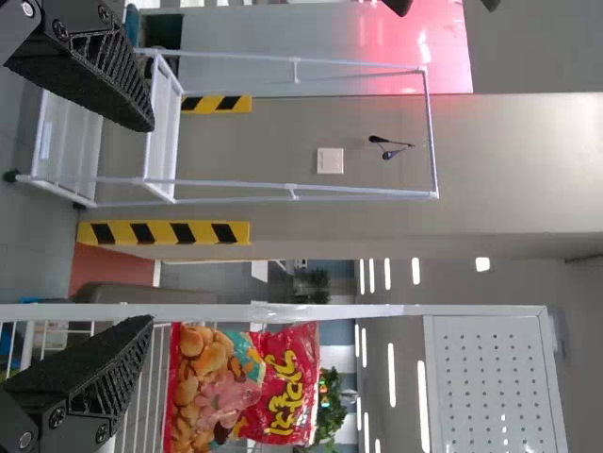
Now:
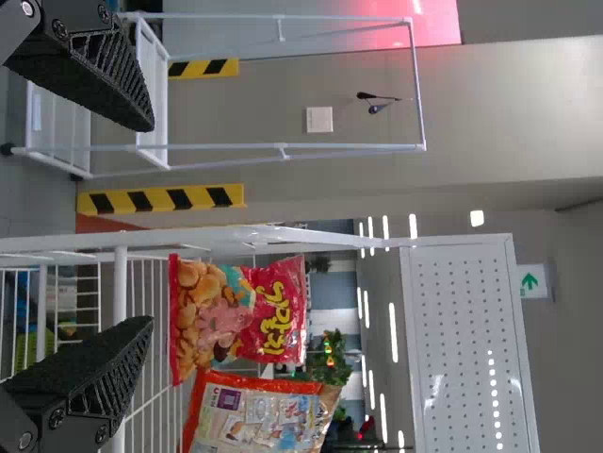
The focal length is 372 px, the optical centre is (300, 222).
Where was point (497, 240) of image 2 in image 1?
[530, 313]
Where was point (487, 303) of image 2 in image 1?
[520, 384]
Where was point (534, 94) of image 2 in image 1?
[547, 146]
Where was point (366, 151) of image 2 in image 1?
[377, 195]
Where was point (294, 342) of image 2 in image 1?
[304, 420]
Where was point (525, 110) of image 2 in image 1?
[538, 162]
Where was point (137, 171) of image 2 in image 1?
[142, 202]
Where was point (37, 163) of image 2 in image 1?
[40, 192]
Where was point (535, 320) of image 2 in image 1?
hidden
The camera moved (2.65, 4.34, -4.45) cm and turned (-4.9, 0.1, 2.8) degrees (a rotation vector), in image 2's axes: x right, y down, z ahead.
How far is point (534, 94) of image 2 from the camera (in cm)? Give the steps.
Match in image 1: (547, 146)
Lens distortion: small
Without the rotation = (547, 146) rotated by (4.9, -0.1, -2.8) degrees = (547, 100)
Disparity in x = 547 - 534 = 13 px
Pixels from centre = 547 - 300 = 247 px
Depth = (focal length * move right - pixels from centre * move ahead) / disparity = (372 * 2.65 - 247 * (-4.45)) / 13 = (985.8 - (-1099.15)) / 13 = 2084.95 / 13 = 160.4 cm
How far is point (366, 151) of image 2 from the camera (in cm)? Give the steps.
Match in image 1: (377, 195)
Lens distortion: small
Without the rotation = (377, 195) rotated by (4.9, -0.1, -2.8) degrees = (375, 159)
Disparity in x = 375 - 366 = 9 px, too small to triangulate
Depth by eye ~ 154.2 cm
